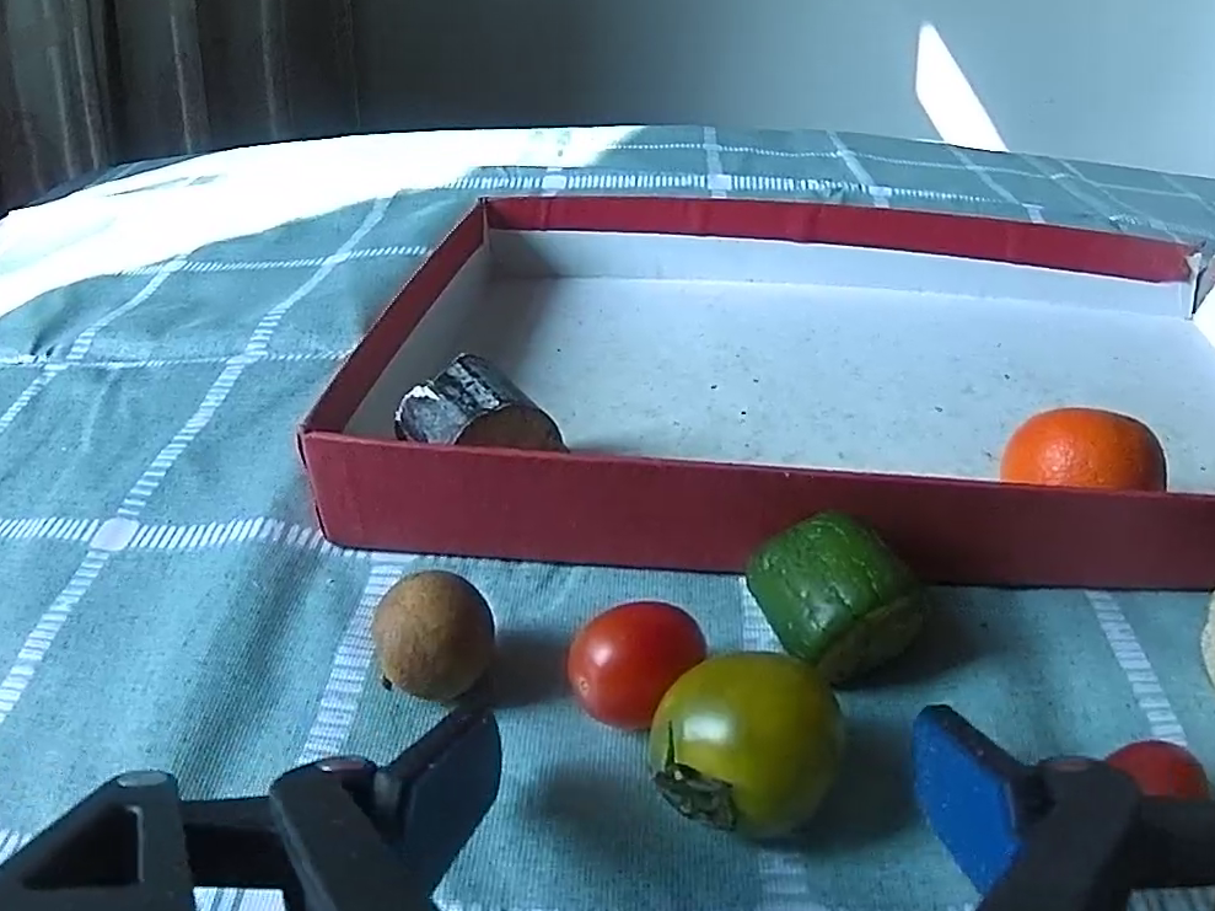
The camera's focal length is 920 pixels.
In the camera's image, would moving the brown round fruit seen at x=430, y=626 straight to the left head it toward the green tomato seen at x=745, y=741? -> no
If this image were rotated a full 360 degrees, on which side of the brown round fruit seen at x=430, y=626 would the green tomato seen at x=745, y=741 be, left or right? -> right
